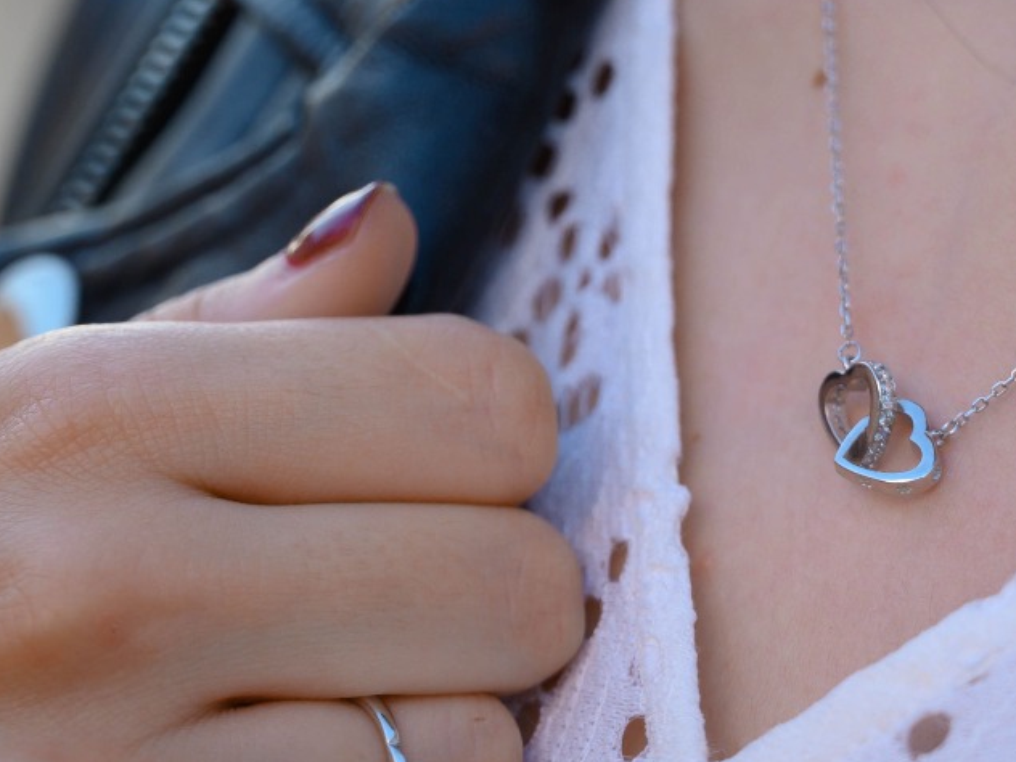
Which of the spot at (134, 278) and the spot at (923, 539) is the camera farther from? Reply in plain English. The spot at (134, 278) is the more distant one.
Which of the spot at (380, 155) and the intertwined heart pendant at (876, 430) is the camera farther from? Reply in plain English. The spot at (380, 155) is the more distant one.
What distance is there between the spot at (380, 155) and the intertwined heart pendant at (876, 430)? Give it in cm. Reply in plain English. I get 7.7 cm.
Can you tell how far the spot at (249, 717) is from the camera? Give it in cm. Reply in plain English. It's 23.8 cm away.
